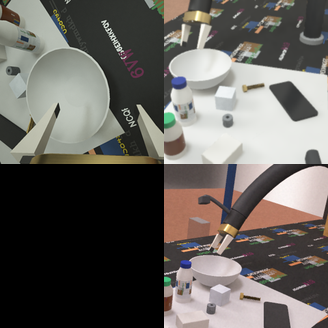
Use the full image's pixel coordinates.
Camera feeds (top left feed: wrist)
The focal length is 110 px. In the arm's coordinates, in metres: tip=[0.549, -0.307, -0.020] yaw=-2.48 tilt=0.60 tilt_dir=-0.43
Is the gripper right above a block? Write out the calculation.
Block: pixel (19, 85)
Going straight down, the gripper lands at: (104, 100)
Error right in the image ≈ -0.198 m
Error up in the image ≈ 0.021 m
Image right, in the arm's axes = (cos(yaw), sin(yaw)) = (cos(-2.48), sin(-2.48)) = (-0.789, -0.614)
Image up, in the arm's axes = (-sin(yaw), cos(yaw)) = (0.614, -0.789)
Move = error right × image right + error up × image up = -0.198 × (-0.789, -0.614) + 0.021 × (0.614, -0.789) = (0.169, 0.105) m
Target = tip + move = (0.549, -0.307) + (0.169, 0.105) = (0.718, -0.202) m
Length of the move = √(0.169² + 0.105²) = 0.199 m
Lined up (within 0.02 m)? 0.199 ≥ 0.02, so no
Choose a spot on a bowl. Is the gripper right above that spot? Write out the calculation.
Bowl: pixel (71, 92)
Going straight down, the gripper lands at: (104, 100)
Error right in the image ≈ -0.084 m
Error up in the image ≈ 0.008 m
Image right, in the arm's axes = (cos(yaw), sin(yaw)) = (cos(-2.48), sin(-2.48)) = (-0.789, -0.614)
Image up, in the arm's axes = (-sin(yaw), cos(yaw)) = (0.614, -0.789)
Move = error right × image right + error up × image up = -0.084 × (-0.789, -0.614) + 0.008 × (0.614, -0.789) = (0.071, 0.045) m
Target = tip + move = (0.549, -0.307) + (0.071, 0.045) = (0.620, -0.262) m
Length of the move = √(0.071² + 0.045²) = 0.084 m
Lined up (within 0.02 m)? 0.084 ≥ 0.02, so no
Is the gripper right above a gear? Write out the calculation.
Gear: pixel (12, 70)
Going straight down, the gripper lands at: (104, 100)
Error right in the image ≈ -0.250 m
Error up in the image ≈ 0.055 m
Image right, in the arm's axes = (cos(yaw), sin(yaw)) = (cos(-2.48), sin(-2.48)) = (-0.789, -0.614)
Image up, in the arm's axes = (-sin(yaw), cos(yaw)) = (0.614, -0.789)
Move = error right × image right + error up × image up = -0.250 × (-0.789, -0.614) + 0.055 × (0.614, -0.789) = (0.231, 0.110) m
Target = tip + move = (0.549, -0.307) + (0.231, 0.110) = (0.780, -0.197) m
Length of the move = √(0.231² + 0.110²) = 0.256 m
Lined up (within 0.02 m)? 0.256 ≥ 0.02, so no
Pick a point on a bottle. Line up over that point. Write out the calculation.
Bottle: pixel (14, 36)
Going straight down, the gripper lands at: (104, 100)
Error right in the image ≈ -0.166 m
Error up in the image ≈ 0.117 m
Image right, in the arm's axes = (cos(yaw), sin(yaw)) = (cos(-2.48), sin(-2.48)) = (-0.789, -0.614)
Image up, in the arm's axes = (-sin(yaw), cos(yaw)) = (0.614, -0.789)
Move = error right × image right + error up × image up = -0.166 × (-0.789, -0.614) + 0.117 × (0.614, -0.789) = (0.203, 0.010) m
Target = tip + move = (0.549, -0.307) + (0.203, 0.010) = (0.752, -0.297) m
Length of the move = √(0.203² + 0.010²) = 0.203 m
Lined up already (within 0.02 m)? 0.203 ≥ 0.02, so no
